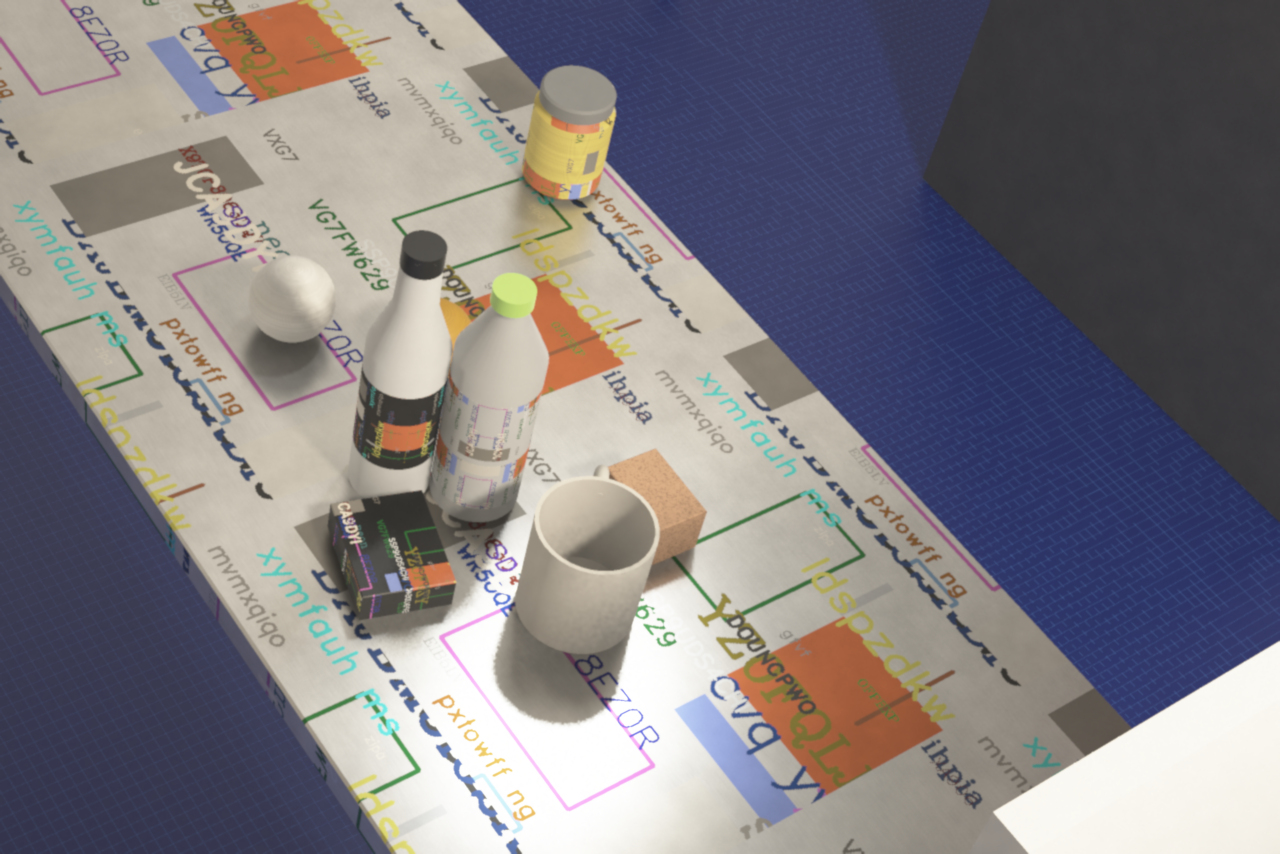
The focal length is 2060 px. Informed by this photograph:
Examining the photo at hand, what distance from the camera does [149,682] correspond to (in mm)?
2448

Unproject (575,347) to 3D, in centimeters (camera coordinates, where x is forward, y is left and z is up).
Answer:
(164.3, 5.1, 6.3)

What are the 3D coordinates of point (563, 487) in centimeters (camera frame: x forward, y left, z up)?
(142.5, 5.3, -4.2)

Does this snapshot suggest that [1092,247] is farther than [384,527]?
Yes

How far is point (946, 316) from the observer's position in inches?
124.49

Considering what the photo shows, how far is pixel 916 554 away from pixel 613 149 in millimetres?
1814

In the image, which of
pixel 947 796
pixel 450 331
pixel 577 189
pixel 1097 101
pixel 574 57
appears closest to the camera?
pixel 947 796

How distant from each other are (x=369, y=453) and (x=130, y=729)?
1073mm

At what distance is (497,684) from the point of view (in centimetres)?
141.0

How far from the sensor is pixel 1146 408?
3109 mm

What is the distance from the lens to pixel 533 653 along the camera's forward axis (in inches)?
56.43

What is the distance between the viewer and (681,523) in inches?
58.51

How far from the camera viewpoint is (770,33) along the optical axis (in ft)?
11.713

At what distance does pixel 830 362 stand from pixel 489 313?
5.574 ft

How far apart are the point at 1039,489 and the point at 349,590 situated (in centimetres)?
170.1

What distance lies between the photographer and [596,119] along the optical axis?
1.697 meters

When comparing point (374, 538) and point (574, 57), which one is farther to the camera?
point (574, 57)
